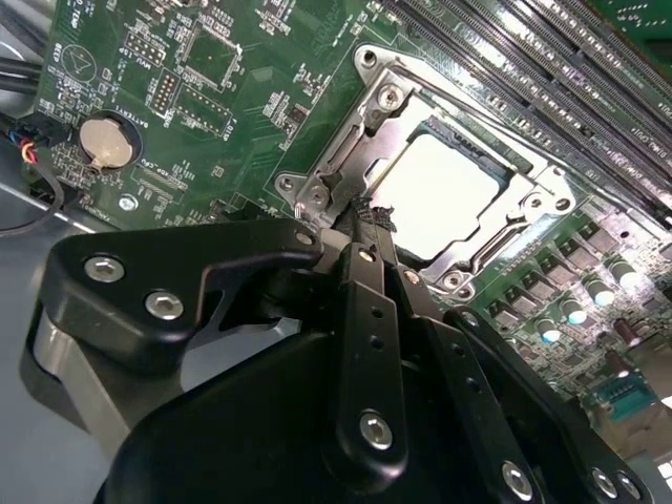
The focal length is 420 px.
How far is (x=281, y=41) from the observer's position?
0.453 ft

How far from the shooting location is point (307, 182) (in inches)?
6.34

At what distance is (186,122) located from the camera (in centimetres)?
15.6

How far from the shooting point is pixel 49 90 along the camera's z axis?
0.153 meters

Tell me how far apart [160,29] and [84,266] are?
4.15 inches

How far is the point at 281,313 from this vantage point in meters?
0.108

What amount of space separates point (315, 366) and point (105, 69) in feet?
0.444

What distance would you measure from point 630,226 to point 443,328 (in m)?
0.119

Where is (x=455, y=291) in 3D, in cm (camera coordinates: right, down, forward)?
(5.4, 1.8, 18.5)

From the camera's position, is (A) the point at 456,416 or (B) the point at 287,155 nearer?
(A) the point at 456,416

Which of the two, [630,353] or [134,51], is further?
[630,353]

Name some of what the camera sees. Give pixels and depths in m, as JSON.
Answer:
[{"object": "thin steel frame cpu cover", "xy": [504, 225], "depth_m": 0.164}, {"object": "green motherboard", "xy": [253, 117], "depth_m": 0.153}]

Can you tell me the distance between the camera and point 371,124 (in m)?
0.148

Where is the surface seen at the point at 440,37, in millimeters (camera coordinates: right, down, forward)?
(34, -68, 133)

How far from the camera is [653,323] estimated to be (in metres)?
0.193

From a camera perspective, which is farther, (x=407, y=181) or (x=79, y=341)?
(x=407, y=181)

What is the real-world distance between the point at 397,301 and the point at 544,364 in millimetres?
140

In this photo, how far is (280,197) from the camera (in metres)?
0.171
